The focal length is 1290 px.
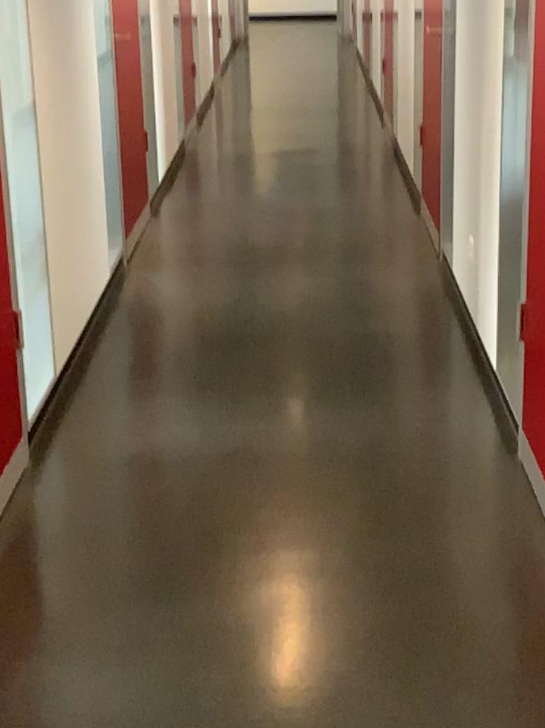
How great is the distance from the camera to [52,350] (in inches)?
175

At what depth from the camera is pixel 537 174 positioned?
3.18 metres

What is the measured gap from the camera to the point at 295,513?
358cm

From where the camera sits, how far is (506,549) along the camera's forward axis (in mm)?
3342

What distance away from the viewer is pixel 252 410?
428 cm

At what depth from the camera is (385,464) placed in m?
3.85

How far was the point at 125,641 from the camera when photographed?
9.82 ft

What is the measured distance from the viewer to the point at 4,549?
3.47 metres

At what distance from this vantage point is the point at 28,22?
13.1 ft
